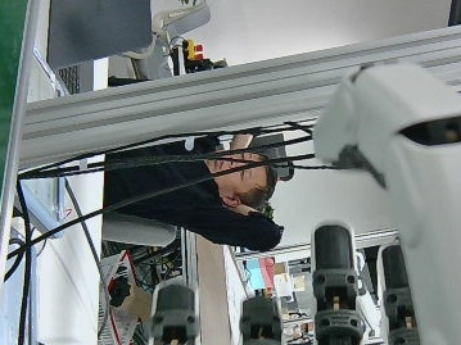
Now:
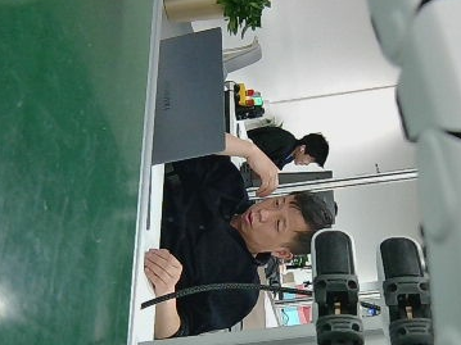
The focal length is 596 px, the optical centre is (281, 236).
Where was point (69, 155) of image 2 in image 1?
out of view
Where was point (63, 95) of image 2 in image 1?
out of view
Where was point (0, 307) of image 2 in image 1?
out of view
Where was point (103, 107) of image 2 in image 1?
out of view
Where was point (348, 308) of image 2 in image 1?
on the gripper
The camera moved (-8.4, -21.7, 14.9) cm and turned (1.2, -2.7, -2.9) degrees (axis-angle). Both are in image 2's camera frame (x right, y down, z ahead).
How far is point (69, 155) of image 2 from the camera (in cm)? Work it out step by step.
Same point in image 1: out of view, so can't triangulate
Depth by eye ≈ 27.4 cm
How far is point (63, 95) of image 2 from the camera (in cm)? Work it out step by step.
Same point in image 1: out of view, so can't triangulate
Depth by eye ≈ 27.9 cm
